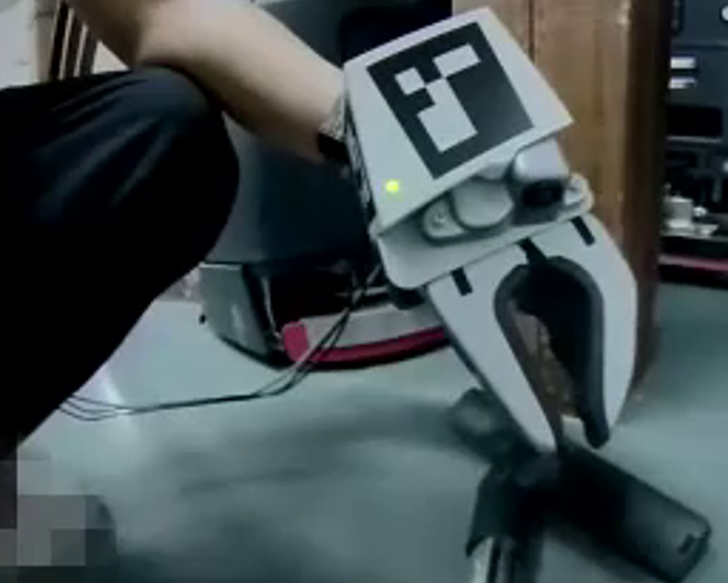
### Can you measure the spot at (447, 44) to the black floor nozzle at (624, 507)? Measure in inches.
10.7 inches

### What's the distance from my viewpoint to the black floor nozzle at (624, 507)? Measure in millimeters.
211 millimeters

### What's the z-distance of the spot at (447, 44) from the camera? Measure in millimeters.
182 millimeters

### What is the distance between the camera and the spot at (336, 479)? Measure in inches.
15.4 inches

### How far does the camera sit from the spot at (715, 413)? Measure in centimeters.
31.4 centimeters

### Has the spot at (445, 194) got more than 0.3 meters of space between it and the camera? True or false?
False

